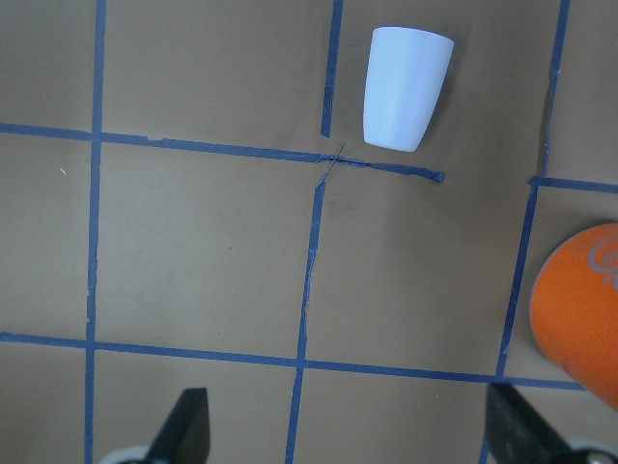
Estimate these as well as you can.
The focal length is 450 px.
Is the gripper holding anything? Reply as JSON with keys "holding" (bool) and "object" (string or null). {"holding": false, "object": null}
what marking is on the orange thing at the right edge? a pale curvy squiggle
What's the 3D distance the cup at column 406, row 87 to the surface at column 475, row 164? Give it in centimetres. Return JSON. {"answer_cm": 13.5}
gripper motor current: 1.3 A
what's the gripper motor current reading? 1.3 A
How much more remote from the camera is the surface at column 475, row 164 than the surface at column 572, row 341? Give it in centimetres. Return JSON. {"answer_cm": 6.7}
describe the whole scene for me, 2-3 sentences A flat grey-brown surface is marked with strips of dark blue tape forming a rough grid. A pale blue, tapered cup-like object is near the top, and a rounded orange object is partly cut off at the right edge. Two dark gripper fingertips show at the bottom.
